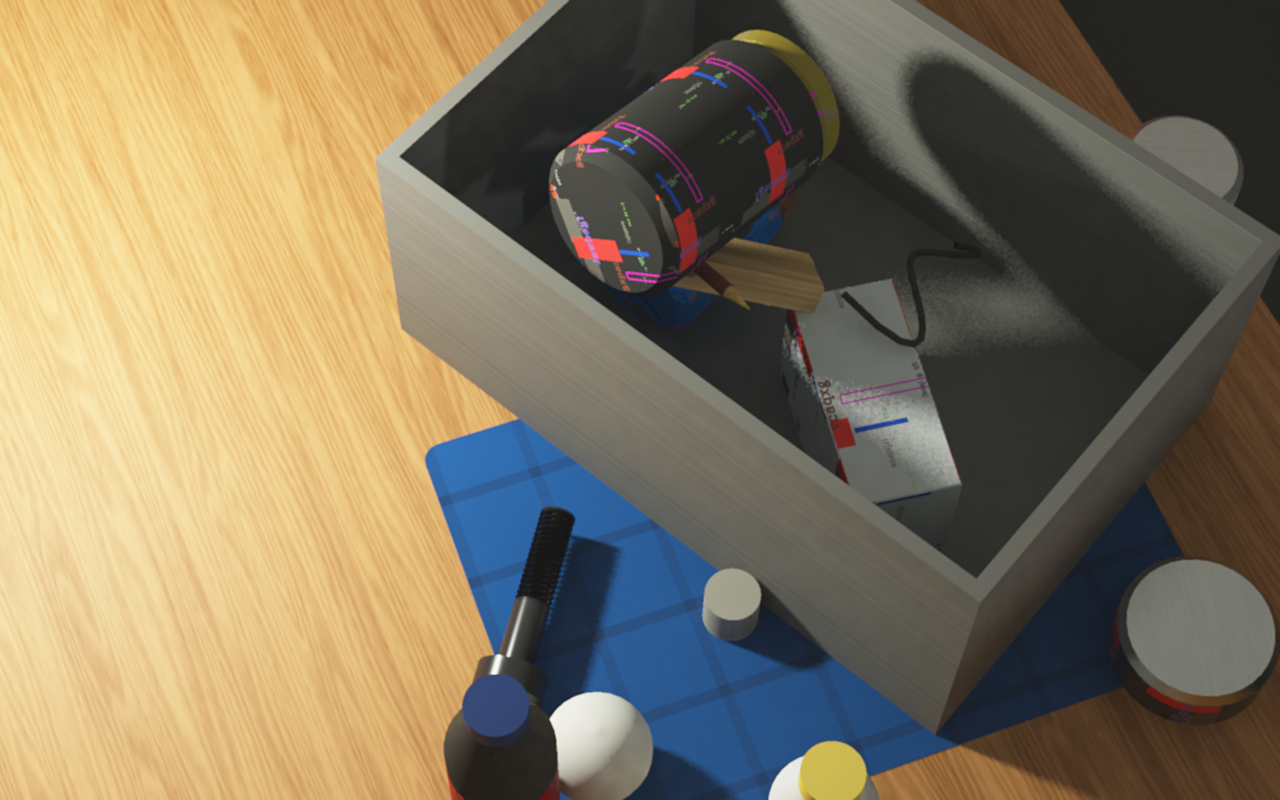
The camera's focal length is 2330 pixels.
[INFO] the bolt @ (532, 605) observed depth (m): 1.2
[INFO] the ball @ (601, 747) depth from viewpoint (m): 1.2
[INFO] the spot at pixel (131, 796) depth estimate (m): 1.2
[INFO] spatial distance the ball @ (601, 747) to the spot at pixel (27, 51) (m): 0.6
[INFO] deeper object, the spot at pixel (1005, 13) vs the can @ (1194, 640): spot at pixel (1005, 13)
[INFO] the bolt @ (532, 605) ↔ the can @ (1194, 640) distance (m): 0.3
